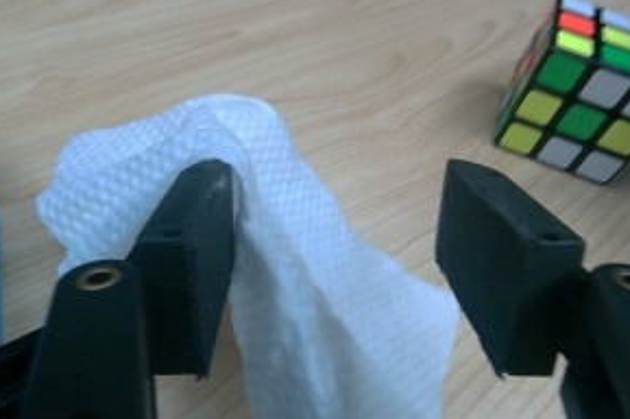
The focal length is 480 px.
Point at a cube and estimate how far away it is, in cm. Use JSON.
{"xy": [598, 86], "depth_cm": 19.3}
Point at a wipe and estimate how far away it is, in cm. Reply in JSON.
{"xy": [343, 326], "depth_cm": 14.1}
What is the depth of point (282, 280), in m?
0.115
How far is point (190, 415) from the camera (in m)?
0.135
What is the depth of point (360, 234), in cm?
18.6
